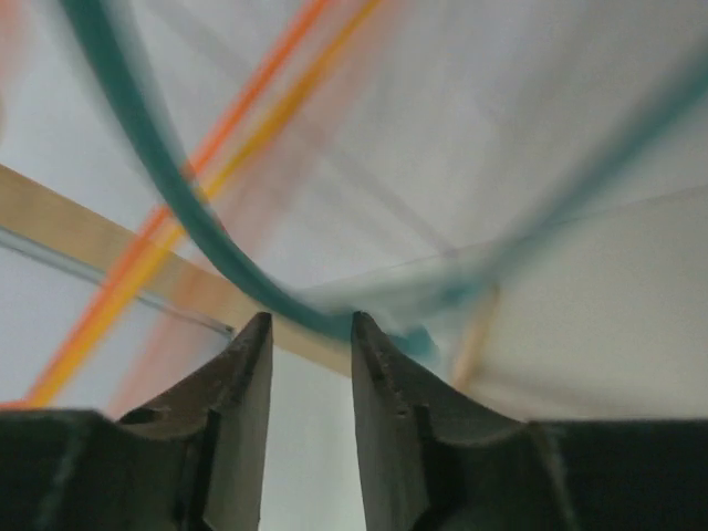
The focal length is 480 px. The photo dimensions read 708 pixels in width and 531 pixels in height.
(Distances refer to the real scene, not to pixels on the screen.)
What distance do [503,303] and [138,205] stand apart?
421 mm

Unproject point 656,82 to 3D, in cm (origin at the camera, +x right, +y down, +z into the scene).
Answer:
(21.3, -12.9, 35.1)

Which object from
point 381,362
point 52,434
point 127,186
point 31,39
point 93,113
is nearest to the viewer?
point 52,434

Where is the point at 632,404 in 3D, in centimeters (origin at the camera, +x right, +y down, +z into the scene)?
(22.7, 11.4, 40.6)

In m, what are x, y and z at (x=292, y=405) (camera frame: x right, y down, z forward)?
(-0.083, 0.187, 0.634)

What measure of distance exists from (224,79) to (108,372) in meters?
0.491

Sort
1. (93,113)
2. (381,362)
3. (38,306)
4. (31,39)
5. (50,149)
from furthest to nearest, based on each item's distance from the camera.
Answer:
(38,306), (50,149), (93,113), (31,39), (381,362)

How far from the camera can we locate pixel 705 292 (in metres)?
0.409

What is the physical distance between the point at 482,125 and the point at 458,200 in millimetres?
102

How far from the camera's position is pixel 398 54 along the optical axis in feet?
1.121

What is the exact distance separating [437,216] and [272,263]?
24.2cm

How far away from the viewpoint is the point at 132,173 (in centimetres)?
48.6

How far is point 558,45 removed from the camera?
32.8 cm

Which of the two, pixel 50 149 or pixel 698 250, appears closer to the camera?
pixel 698 250

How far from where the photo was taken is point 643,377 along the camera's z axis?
16.13 inches

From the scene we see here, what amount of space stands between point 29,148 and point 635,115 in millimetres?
551

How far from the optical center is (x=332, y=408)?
591 millimetres

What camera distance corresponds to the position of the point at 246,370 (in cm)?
9.5

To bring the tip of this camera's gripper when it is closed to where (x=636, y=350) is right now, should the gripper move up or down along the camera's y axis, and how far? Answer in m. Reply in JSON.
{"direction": "down", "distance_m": 0.055}

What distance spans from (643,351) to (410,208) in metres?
0.242

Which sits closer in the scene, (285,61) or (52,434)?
(52,434)

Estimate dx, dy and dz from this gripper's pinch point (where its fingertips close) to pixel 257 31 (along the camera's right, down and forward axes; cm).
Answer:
(-5.7, -18.4, 18.6)

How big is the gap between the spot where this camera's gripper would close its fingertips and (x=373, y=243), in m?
0.429

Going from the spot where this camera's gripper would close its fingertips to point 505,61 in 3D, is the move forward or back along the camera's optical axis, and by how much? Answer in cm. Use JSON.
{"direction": "forward", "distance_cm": 19.3}

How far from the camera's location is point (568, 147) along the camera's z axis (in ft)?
1.352

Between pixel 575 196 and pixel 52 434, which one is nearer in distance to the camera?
pixel 52 434

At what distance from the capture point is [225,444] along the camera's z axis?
0.062 m
